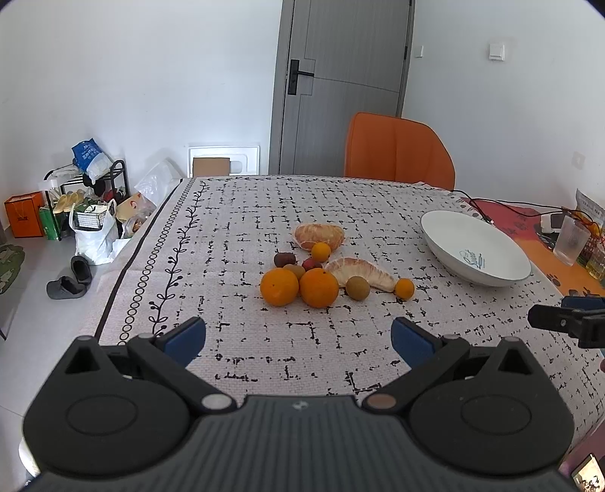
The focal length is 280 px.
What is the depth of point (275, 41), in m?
1.356
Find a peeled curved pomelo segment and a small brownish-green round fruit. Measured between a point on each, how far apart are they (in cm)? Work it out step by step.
Peeled curved pomelo segment: pixel (307, 234), depth ≈ 36.8 cm
Small brownish-green round fruit: pixel (358, 287), depth ≈ 29.9 cm
Difference in the image plane ≈ 8.1 cm
Depth difference = 36.8 − 29.9 = 6.9 cm
Total distance = √(difference in the image plane² + depth difference²) = √(8.1² + 6.9²) = 10.6 cm
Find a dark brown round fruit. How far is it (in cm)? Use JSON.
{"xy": [282, 258], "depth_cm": 33.2}
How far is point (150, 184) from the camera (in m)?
1.489
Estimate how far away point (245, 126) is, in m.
1.636
